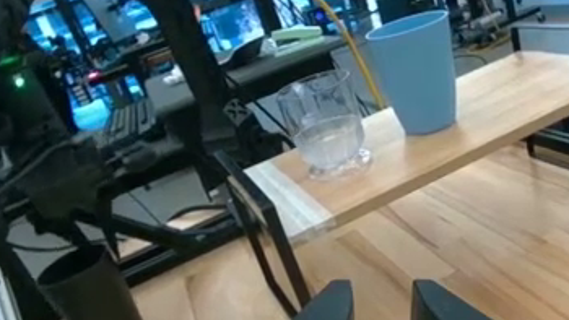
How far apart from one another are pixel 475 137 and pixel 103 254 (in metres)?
0.39

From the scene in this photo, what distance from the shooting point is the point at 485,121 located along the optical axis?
50.1cm

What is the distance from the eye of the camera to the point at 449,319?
0.08 metres

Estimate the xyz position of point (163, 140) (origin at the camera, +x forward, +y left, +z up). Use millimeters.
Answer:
(1200, 261, 39)

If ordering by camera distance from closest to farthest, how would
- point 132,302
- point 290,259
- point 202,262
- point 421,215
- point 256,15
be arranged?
point 290,259 → point 132,302 → point 421,215 → point 202,262 → point 256,15

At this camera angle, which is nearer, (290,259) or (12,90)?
(290,259)

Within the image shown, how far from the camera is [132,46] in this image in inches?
138.60

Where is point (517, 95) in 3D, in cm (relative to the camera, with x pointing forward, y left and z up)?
(53.0, -24.2, 6.7)

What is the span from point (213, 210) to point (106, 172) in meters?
0.38

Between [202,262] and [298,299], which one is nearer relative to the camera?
[298,299]

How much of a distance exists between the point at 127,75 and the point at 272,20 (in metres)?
2.11

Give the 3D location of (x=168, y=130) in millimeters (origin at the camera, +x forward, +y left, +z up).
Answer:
(1144, 238, 58)

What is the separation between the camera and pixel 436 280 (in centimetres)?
53.7

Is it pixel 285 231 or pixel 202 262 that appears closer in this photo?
pixel 285 231

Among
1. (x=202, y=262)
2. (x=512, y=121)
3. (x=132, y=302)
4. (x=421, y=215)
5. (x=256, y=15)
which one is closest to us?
(x=512, y=121)

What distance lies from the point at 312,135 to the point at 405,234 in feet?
0.74

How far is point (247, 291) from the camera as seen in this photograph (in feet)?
2.13

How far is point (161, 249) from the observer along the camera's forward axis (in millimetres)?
810

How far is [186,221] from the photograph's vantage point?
89.0 centimetres

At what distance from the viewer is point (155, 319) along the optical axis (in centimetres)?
66.9

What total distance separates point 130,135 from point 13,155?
0.69 metres

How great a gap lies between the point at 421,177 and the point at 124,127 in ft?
3.18

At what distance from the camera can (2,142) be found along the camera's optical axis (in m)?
0.49
